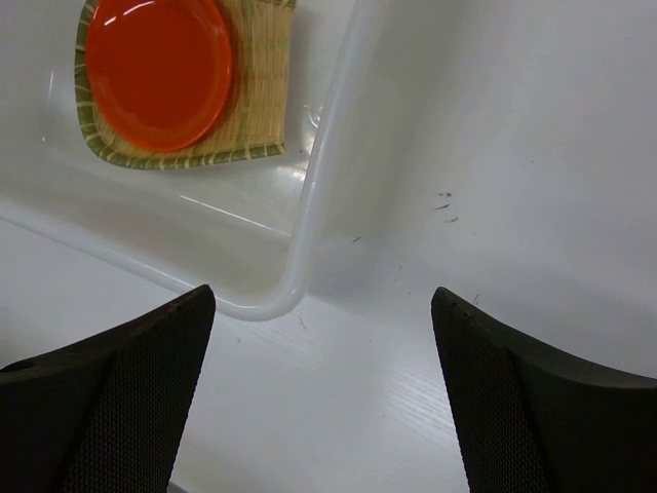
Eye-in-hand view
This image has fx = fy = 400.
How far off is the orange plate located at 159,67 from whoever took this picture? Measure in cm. about 35.8 centimetres
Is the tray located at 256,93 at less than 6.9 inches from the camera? no
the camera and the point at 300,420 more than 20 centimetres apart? yes
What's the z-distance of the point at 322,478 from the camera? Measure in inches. about 16.0 inches
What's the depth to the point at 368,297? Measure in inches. about 14.7 inches
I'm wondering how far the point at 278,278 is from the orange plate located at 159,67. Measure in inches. about 9.2 inches
